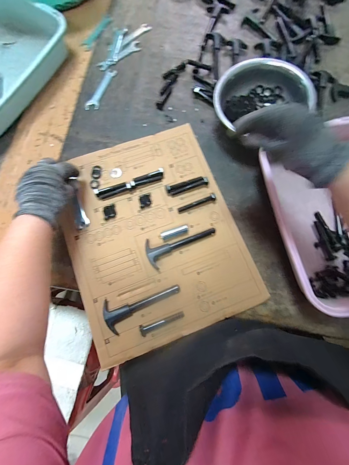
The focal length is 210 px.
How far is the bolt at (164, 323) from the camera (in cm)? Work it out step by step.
Edge pixels: (140, 332), (182, 311)
Real size across the line of sight ≈ 7.9 cm
Size in the image = √((182 − 140)² + (332 − 311)²) = 47 px
Depth = focal length × real size ÷ size in the image = 210 × 7.9 ÷ 47 = 35.3 cm
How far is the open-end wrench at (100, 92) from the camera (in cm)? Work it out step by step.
Edge pixels: (114, 69), (88, 110)
Real size across the line of sight ≈ 10.3 cm
Size in the image = √((114 − 88)² + (110 − 69)²) = 49 px
Depth = focal length × real size ÷ size in the image = 210 × 10.3 ÷ 49 = 44.1 cm
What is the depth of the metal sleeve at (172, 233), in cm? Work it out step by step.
Edge pixels: (160, 237), (188, 228)
Real size across the line of sight ≈ 5.3 cm
Size in the image = √((188 − 160)² + (237 − 228)²) = 29 px
Depth = focal length × real size ÷ size in the image = 210 × 5.3 ÷ 29 = 38.4 cm
